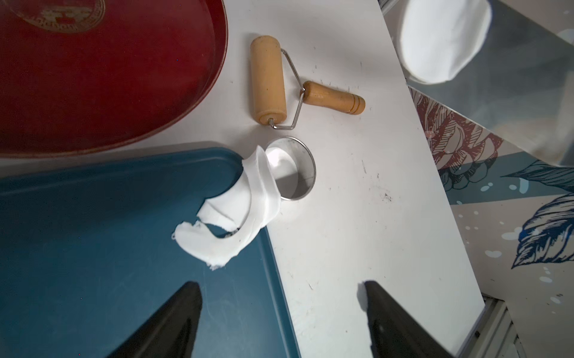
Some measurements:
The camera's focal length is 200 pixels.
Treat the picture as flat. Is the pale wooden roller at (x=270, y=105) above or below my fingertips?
above
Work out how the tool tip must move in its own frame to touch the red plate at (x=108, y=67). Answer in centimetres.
17 to the left, 9 up, 15 forward
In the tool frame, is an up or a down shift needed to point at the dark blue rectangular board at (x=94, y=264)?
down
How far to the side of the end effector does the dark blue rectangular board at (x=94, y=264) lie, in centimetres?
15 to the left
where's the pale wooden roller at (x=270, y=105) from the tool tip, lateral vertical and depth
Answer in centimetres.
1 to the left, 5 up, 18 forward
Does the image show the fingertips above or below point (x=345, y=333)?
above
